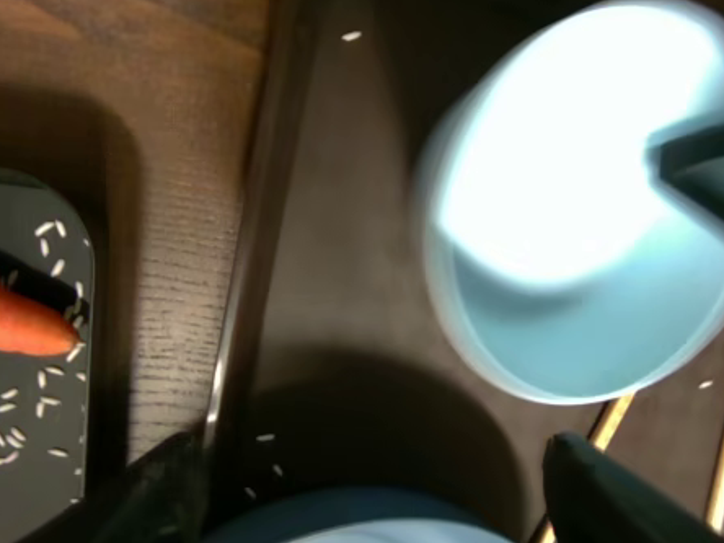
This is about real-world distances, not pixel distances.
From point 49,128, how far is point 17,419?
0.108m

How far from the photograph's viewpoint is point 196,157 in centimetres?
19.4

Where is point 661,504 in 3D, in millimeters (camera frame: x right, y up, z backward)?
(38, -29, -65)

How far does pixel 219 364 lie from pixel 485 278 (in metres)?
0.109

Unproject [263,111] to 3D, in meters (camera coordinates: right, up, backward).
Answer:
(-0.035, 0.058, -0.192)

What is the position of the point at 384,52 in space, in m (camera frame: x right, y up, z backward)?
(0.008, 0.080, -0.194)

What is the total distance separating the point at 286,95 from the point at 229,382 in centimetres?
11.1

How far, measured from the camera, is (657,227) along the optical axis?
206 millimetres

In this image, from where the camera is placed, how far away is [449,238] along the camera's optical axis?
0.199 meters

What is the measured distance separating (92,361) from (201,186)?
0.079 metres

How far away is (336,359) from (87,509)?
0.153 metres

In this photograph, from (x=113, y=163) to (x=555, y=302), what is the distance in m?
0.175

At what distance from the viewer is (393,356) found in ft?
0.728

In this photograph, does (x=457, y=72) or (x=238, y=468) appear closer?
(x=457, y=72)

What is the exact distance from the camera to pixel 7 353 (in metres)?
0.194

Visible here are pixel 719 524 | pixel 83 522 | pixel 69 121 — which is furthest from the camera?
pixel 719 524

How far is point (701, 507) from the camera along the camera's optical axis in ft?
0.897

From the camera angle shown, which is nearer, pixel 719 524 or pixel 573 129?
pixel 573 129

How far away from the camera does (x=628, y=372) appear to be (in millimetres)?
191

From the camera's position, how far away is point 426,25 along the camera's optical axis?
0.194 meters

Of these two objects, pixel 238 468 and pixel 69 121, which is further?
pixel 238 468

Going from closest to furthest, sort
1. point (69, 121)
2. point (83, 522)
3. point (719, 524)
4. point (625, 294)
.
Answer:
point (83, 522), point (69, 121), point (625, 294), point (719, 524)

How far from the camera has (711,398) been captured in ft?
0.842
